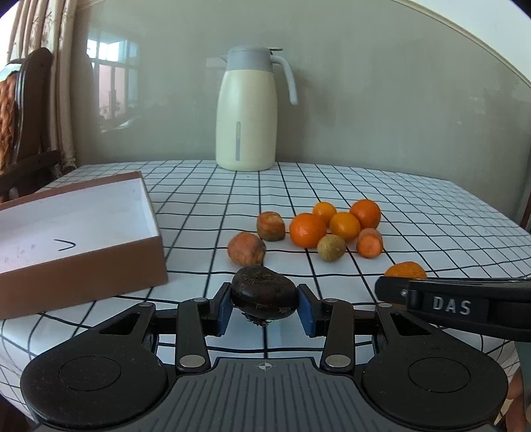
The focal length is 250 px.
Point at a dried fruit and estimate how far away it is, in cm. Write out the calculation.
Position in the image: (331, 246)
Edges: (321, 257), (341, 237)
Apparent size = sqrt((341 - 321)^2 + (257 - 237)^2) = 28 px
Real size ≈ 2.8 cm
Distance from the camera = focal length * real size / apparent size = 250 * 2.8 / 28 = 25.0 cm
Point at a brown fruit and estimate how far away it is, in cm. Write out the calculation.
Position in the image: (246, 249)
Edges: (228, 244), (264, 254)
Apparent size = sqrt((264 - 228)^2 + (254 - 244)^2) = 37 px
Real size ≈ 3.4 cm
Distance from the camera = focal length * real size / apparent size = 250 * 3.4 / 37 = 23.0 cm
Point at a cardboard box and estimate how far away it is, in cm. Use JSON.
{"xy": [76, 243], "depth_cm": 23.0}
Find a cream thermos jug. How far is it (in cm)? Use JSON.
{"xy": [246, 119], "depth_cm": 45.5}
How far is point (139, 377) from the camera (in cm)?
4.9
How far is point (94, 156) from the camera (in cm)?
59.7
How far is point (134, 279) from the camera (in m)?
0.18
